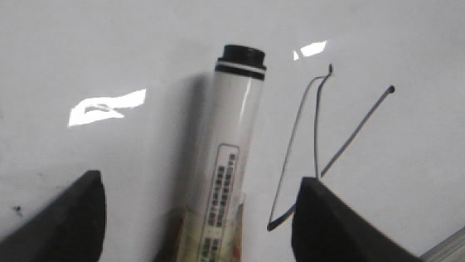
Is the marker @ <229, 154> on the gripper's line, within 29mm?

yes

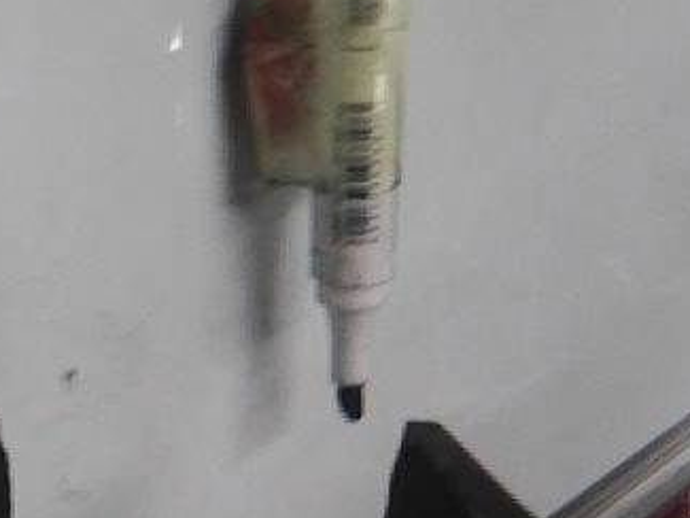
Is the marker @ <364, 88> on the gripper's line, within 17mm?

no

